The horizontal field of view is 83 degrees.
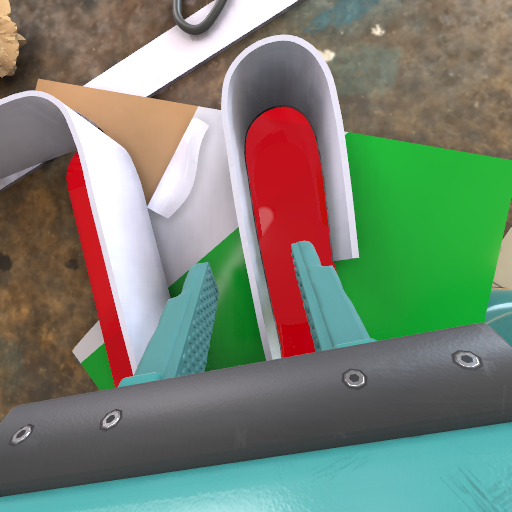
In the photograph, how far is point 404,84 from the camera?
0.653 feet

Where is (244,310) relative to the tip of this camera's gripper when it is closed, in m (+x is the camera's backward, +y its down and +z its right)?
(-0.046, 0.031, -0.007)

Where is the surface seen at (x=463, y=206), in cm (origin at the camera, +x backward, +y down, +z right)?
(-18.6, -3.2, 13.3)

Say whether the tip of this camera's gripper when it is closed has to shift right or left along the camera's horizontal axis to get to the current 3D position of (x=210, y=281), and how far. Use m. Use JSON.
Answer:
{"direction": "left", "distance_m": 0.022}

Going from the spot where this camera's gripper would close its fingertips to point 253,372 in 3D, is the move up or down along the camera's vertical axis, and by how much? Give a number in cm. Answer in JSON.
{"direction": "down", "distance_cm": 1.9}

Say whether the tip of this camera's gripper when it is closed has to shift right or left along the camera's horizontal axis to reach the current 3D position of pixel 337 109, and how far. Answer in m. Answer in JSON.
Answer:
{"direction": "right", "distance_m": 0.040}

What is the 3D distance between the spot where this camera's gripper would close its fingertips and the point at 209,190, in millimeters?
81

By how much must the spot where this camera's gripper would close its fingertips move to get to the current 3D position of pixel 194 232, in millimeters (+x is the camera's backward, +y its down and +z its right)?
(-52, -23, -42)

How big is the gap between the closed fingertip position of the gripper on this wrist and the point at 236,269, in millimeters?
49

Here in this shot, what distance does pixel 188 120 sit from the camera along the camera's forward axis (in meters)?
0.209

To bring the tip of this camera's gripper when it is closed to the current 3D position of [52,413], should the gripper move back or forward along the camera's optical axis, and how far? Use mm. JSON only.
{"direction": "back", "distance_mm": 87}

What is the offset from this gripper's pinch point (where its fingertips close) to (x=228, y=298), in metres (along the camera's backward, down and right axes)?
(-0.048, 0.023, -0.018)

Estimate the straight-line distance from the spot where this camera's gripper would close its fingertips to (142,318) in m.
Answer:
0.069

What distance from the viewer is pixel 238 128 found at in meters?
0.176

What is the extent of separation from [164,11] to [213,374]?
0.271 meters

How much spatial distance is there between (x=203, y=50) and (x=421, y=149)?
0.170m

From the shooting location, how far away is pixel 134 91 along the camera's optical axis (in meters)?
0.218

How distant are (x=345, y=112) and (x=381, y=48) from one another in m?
0.051

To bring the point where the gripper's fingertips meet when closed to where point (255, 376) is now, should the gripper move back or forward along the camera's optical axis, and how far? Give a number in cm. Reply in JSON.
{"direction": "back", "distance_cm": 9.1}

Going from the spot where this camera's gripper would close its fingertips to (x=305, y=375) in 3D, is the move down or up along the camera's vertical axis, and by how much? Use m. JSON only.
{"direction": "down", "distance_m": 0.018}
